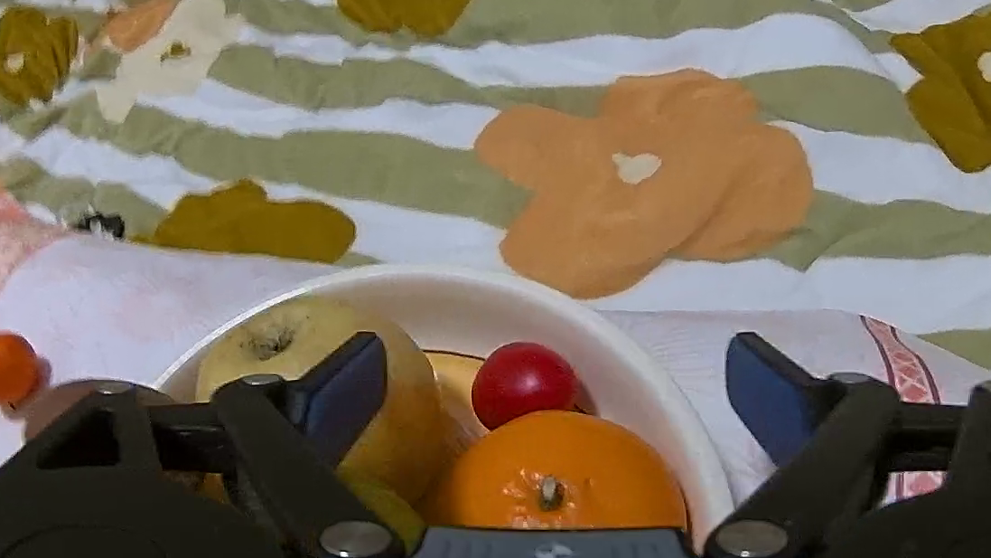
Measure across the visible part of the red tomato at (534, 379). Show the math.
True size ≈ 3.0 cm
Endpoints: (471, 393), (574, 371)
Size in pixels = √((574 − 471)² + (393 − 371)²) = 105 px
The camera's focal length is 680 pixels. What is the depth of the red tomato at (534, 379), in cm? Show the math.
Depth = focal length × true size / size in pixels = 680 × 3.0 / 105 = 19.4 cm
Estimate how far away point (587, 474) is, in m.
0.139
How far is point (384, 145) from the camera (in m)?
0.607
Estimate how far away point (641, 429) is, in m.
0.177
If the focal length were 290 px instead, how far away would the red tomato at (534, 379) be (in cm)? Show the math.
Depth = focal length × true size / size in pixels = 290 × 3.0 / 105 = 8.3 cm
